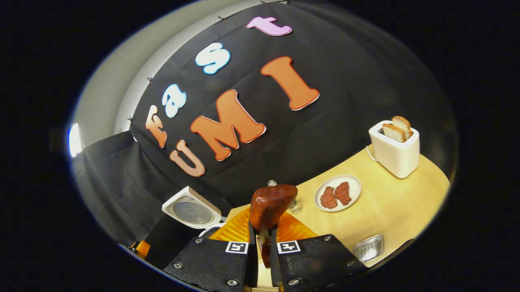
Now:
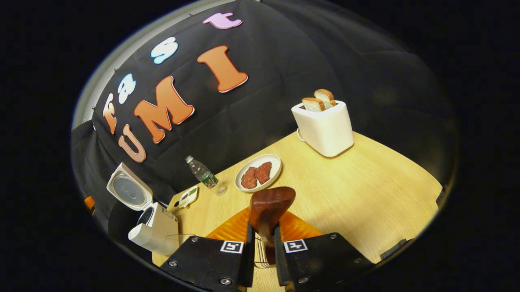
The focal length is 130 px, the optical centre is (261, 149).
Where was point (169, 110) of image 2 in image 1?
[235, 128]
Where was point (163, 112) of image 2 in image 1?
[228, 130]
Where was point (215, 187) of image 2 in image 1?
[294, 209]
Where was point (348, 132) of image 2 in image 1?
[417, 155]
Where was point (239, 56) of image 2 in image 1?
[305, 69]
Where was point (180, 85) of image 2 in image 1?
[246, 101]
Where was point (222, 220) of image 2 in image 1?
hidden
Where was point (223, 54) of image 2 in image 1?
[289, 67]
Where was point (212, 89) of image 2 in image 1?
[282, 106]
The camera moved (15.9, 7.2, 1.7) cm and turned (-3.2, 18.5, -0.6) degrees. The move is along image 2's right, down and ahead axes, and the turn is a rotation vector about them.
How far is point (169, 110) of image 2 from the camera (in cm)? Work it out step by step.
Same point in image 1: (235, 128)
Lens distortion: too large to triangulate
Depth ≈ 53.4 cm
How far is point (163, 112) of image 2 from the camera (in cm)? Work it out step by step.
Same point in image 1: (228, 130)
Lens distortion: too large to triangulate
Depth ≈ 53.0 cm
